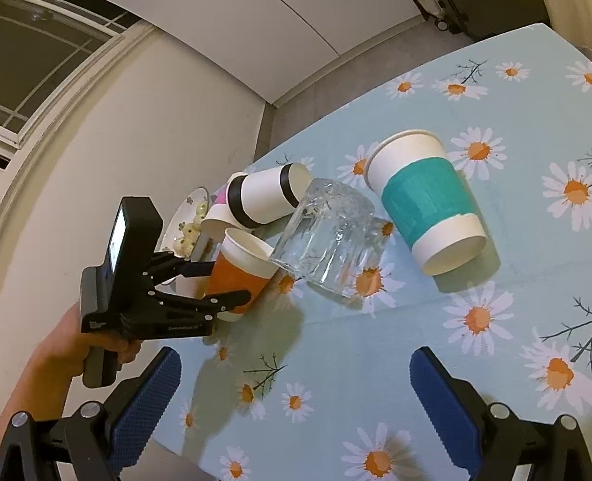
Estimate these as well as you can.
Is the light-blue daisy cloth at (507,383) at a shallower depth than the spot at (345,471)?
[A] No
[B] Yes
B
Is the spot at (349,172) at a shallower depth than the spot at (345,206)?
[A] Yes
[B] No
B
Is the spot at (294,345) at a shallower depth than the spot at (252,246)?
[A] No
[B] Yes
B
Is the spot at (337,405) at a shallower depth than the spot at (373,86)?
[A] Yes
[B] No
A
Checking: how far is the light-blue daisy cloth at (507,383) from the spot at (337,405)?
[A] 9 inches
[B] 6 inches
B
